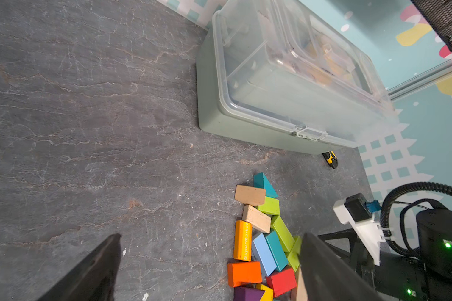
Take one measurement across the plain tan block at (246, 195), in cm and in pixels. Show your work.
Real span ≈ 5.6 cm
Opposite edges: (235, 193), (264, 198)
Span in pixels = √((264 − 235)² + (198 − 193)²) = 29 px
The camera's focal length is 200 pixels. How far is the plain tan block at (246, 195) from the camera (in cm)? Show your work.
Distance from the camera = focal length × real span / span in pixels = 200 × 5.6 / 29 = 38.6 cm
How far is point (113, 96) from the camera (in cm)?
34.1
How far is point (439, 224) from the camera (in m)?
0.251
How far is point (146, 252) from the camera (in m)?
0.280
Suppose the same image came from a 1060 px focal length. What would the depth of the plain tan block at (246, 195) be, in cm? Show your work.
Distance from the camera = focal length × real span / span in pixels = 1060 × 5.6 / 29 = 204.7 cm
